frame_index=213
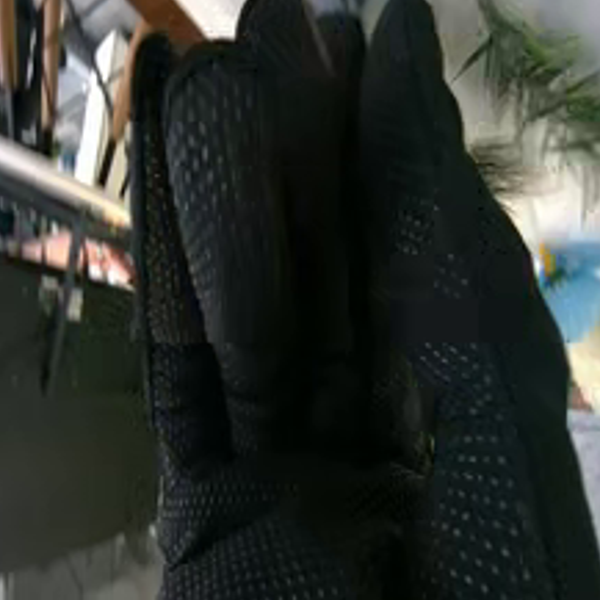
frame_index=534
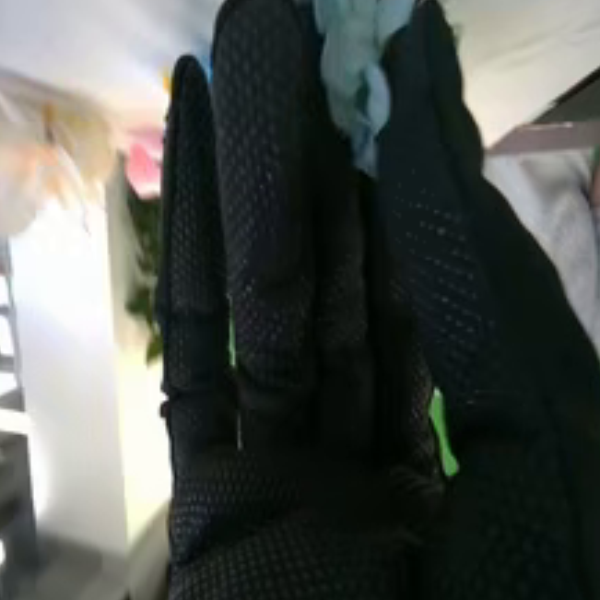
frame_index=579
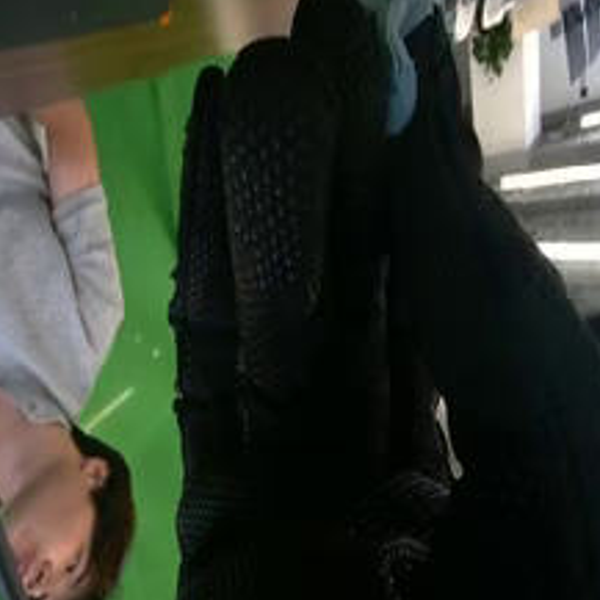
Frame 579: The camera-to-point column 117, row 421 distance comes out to 123.9 centimetres.
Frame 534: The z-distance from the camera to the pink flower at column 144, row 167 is 21.2 centimetres.
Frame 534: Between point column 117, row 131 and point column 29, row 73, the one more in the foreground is point column 29, row 73.
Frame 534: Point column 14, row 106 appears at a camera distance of 13.6 centimetres.
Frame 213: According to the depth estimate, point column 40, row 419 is 63.7 centimetres from the camera.
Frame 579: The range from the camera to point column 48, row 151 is 65.6 centimetres.
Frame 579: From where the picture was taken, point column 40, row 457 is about 63.2 centimetres away.
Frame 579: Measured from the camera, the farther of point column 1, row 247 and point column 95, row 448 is point column 95, row 448.
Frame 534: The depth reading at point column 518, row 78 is 14.2 centimetres.
